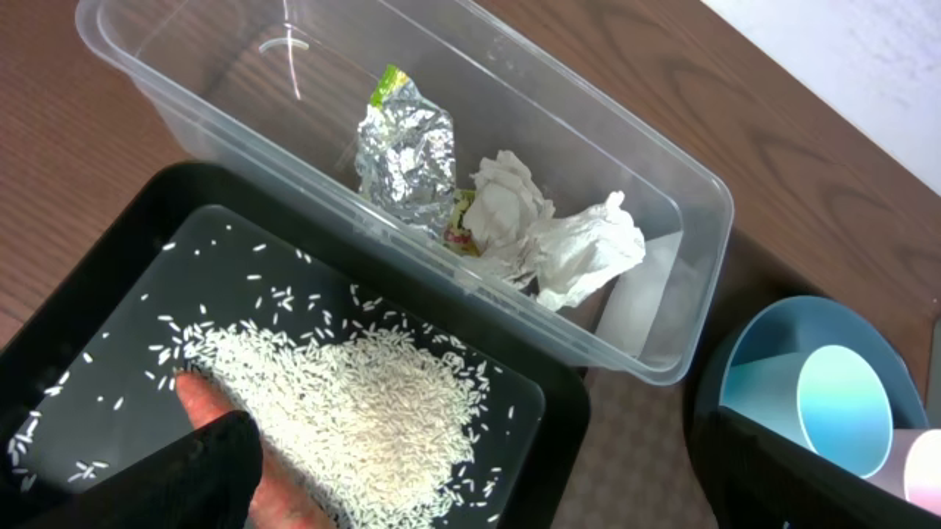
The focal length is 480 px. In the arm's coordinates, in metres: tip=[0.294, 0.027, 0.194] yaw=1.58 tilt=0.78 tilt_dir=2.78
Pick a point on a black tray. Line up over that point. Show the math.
Black tray: pixel (125, 271)
Where the gripper would land: (355, 405)
Error right in the image ~ -0.122 m
Error up in the image ~ 0.066 m
Image right, in the arm's axes = (cos(yaw), sin(yaw)) = (cos(1.58), sin(1.58)) = (-0.009, 1.000)
Image up, in the arm's axes = (-sin(yaw), cos(yaw)) = (-1.000, -0.009)
Move = error right * image right + error up * image up = -0.122 * (-0.009, 1.000) + 0.066 * (-1.000, -0.009) = (-0.065, -0.123) m
Goal = tip + move = (0.294, 0.027) + (-0.065, -0.123) = (0.229, -0.096) m
Distance to move = sqrt((-0.065)**2 + (-0.123)**2) = 0.139 m
Lined up before moving (within 0.02 m)? 0.139 >= 0.02, so no
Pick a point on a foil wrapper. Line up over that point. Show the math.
Foil wrapper: pixel (406, 127)
Where the gripper would land: (355, 405)
Error right in the image ~ 0.014 m
Error up in the image ~ 0.160 m
Image right, in the arm's axes = (cos(yaw), sin(yaw)) = (cos(1.58), sin(1.58)) = (-0.009, 1.000)
Image up, in the arm's axes = (-sin(yaw), cos(yaw)) = (-1.000, -0.009)
Move = error right * image right + error up * image up = 0.014 * (-0.009, 1.000) + 0.160 * (-1.000, -0.009) = (-0.160, 0.013) m
Goal = tip + move = (0.294, 0.027) + (-0.160, 0.013) = (0.134, 0.040) m
Distance to move = sqrt((-0.160)**2 + 0.013**2) = 0.161 m
Lined up before moving (within 0.02 m)? 0.161 >= 0.02, so no
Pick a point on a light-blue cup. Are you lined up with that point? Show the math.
Light-blue cup: pixel (812, 394)
Where the gripper would land: (355, 405)
Error right in the image ~ 0.289 m
Error up in the image ~ 0.007 m
Image right, in the arm's axes = (cos(yaw), sin(yaw)) = (cos(1.58), sin(1.58)) = (-0.009, 1.000)
Image up, in the arm's axes = (-sin(yaw), cos(yaw)) = (-1.000, -0.009)
Move = error right * image right + error up * image up = 0.289 * (-0.009, 1.000) + 0.007 * (-1.000, -0.009) = (-0.010, 0.289) m
Goal = tip + move = (0.294, 0.027) + (-0.010, 0.289) = (0.284, 0.316) m
Distance to move = sqrt((-0.010)**2 + 0.289**2) = 0.289 m
Lined up (within 0.02 m)? 0.289 >= 0.02, so no
